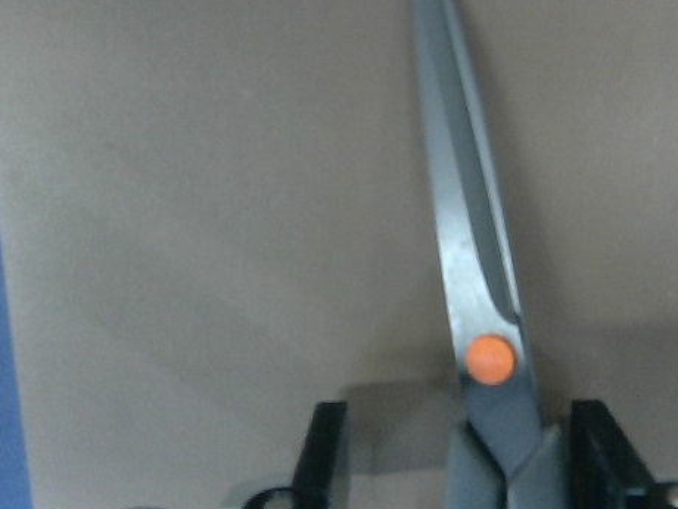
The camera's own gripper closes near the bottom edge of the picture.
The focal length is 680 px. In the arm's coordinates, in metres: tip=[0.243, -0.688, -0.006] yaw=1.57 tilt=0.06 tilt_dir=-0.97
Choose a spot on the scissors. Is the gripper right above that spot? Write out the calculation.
Scissors: at (476, 273)
Going straight down, the gripper lands at: (457, 490)
Error right in the picture ≈ 0.003 m
Error up in the picture ≈ 0.054 m
Picture right, in the arm's axes = (cos(yaw), sin(yaw)) = (cos(1.57), sin(1.57)) = (0.001, 1.000)
Picture up, in the arm's axes = (-sin(yaw), cos(yaw)) = (-1.000, 0.001)
Move = error right × picture right + error up × picture up = 0.003 × (0.001, 1.000) + 0.054 × (-1.000, 0.001) = (-0.054, 0.003) m
Target = tip + move = (0.243, -0.688) + (-0.054, 0.003) = (0.189, -0.685) m
Distance to move = √((-0.054)² + 0.003²) = 0.054 m
Lined up (within 0.02 m)? 0.054 ≥ 0.02, so no
